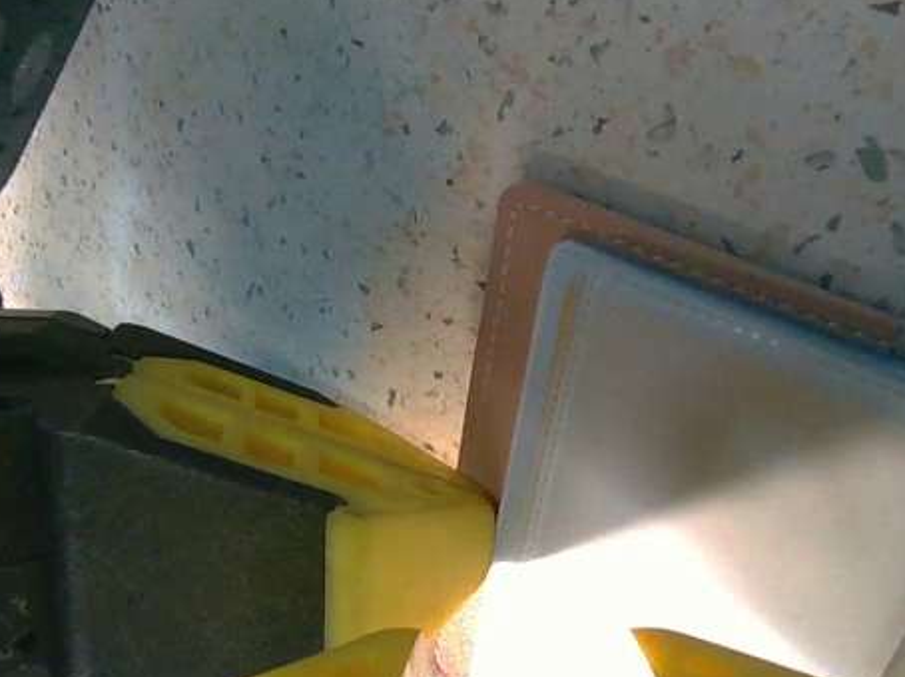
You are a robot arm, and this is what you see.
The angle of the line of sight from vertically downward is 46 deg.
